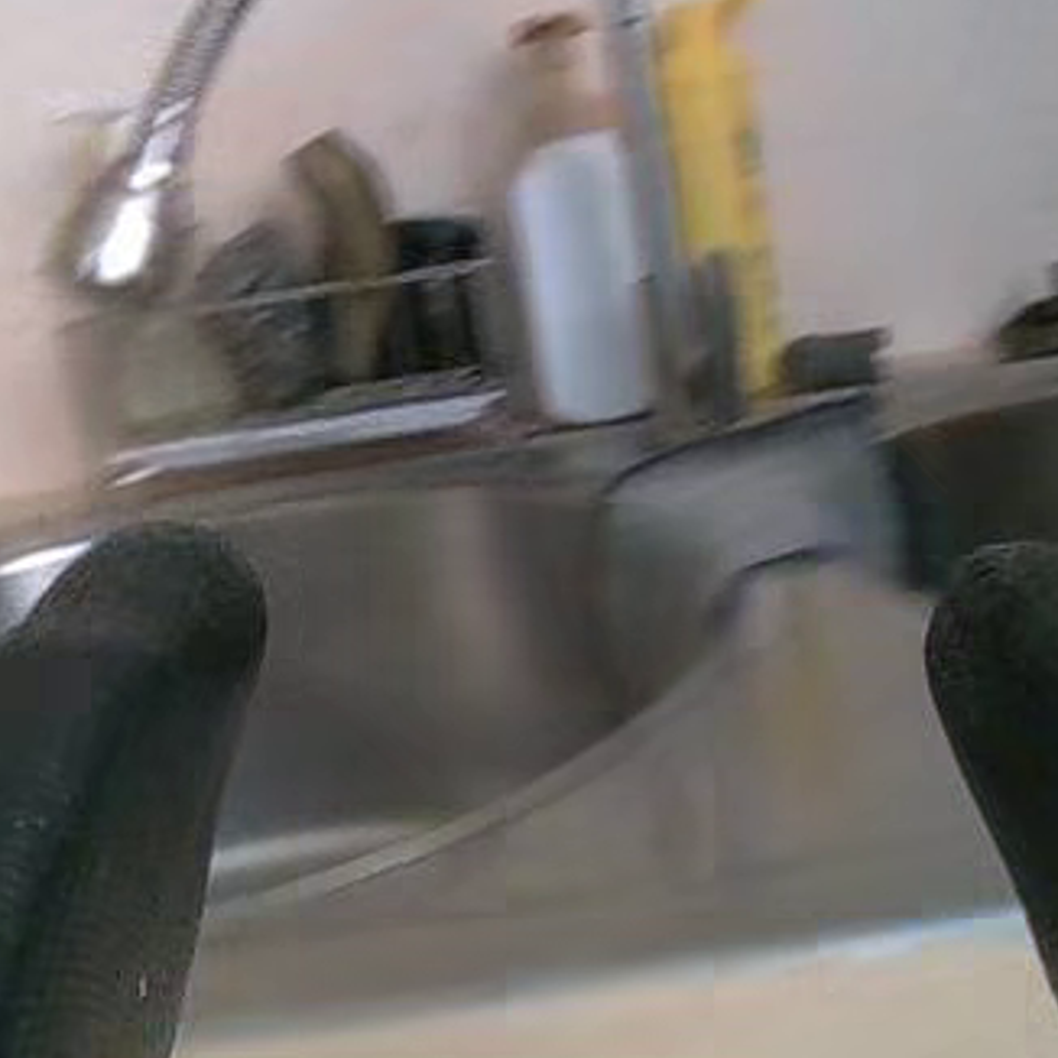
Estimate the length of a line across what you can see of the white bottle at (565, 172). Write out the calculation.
Real size ≈ 18.5 cm
Edges: (544, 21), (601, 420)
Apparent size = √((601 - 544)² + (420 - 21)²) = 403 px
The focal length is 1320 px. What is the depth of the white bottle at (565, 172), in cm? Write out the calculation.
Distance = focal length × real size / apparent size = 1320 × 18.5 / 403 = 60.6 cm
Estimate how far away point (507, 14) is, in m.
0.637
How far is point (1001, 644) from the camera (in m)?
0.092
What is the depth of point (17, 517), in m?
0.634
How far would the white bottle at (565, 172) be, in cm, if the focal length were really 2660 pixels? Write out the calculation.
Distance = focal length × real size / apparent size = 2660 × 18.5 / 403 = 122.1 cm
